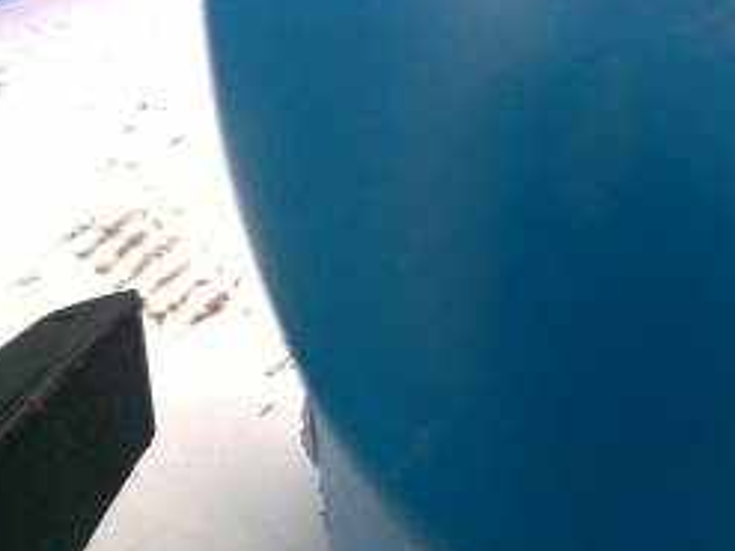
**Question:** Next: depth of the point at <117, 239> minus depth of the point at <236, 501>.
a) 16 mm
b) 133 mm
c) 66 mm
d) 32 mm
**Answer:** c) 66 mm

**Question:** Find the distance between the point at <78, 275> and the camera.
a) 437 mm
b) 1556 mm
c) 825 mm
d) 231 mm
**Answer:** d) 231 mm

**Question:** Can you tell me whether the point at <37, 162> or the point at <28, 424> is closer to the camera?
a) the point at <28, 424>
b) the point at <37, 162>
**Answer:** a) the point at <28, 424>

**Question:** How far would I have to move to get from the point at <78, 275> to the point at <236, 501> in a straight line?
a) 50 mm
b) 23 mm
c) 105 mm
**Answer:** c) 105 mm

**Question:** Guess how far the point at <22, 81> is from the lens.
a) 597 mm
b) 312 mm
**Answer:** b) 312 mm

